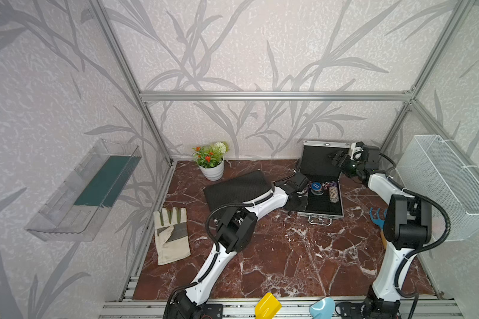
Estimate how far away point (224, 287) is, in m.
0.816
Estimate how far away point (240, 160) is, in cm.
122.7
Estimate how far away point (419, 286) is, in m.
0.816
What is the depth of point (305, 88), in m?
0.959
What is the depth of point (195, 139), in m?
1.167
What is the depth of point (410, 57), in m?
0.859
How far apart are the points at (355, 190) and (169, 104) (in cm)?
98.8
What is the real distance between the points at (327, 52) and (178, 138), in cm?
81.0
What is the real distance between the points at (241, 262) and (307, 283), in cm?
26.6
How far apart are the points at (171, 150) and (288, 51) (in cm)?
78.7
